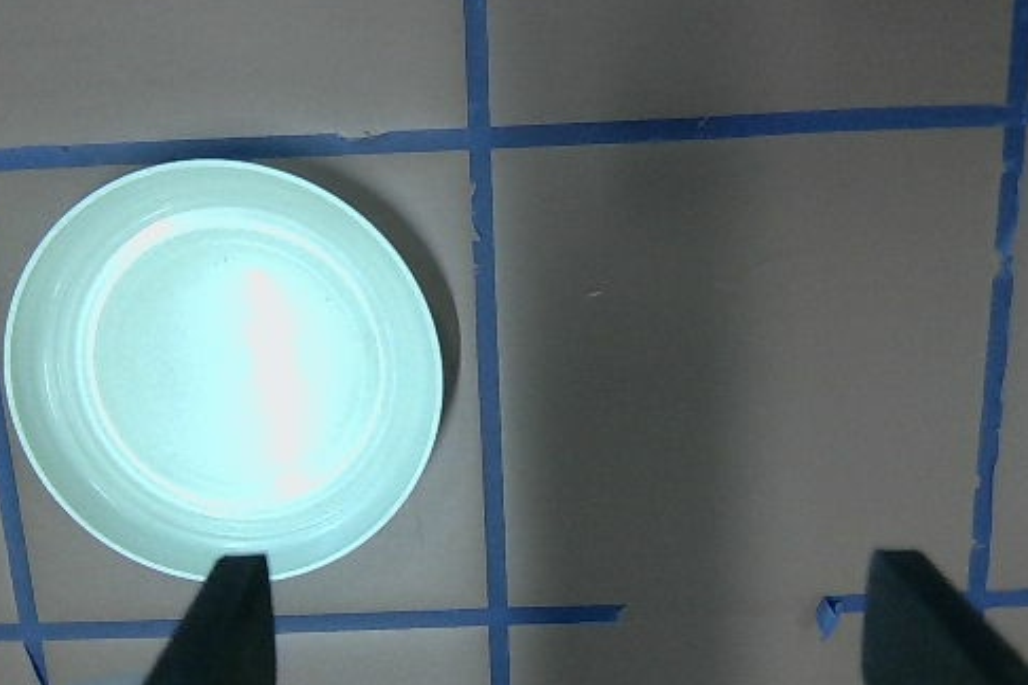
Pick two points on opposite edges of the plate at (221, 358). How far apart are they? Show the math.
True span ≈ 19.8 cm
Edges: (5, 369), (441, 369)
Span in the image = 441 - 5 = 436 px
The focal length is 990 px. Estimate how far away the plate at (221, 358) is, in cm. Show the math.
Distance = focal length × true span / span in the image = 990 × 19.8 / 436 = 45.0 cm
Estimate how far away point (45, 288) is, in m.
0.443
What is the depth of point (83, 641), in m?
0.504
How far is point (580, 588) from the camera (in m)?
0.494
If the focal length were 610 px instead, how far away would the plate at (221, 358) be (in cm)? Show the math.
Distance = focal length × true span / span in the image = 610 × 19.8 / 436 = 27.7 cm
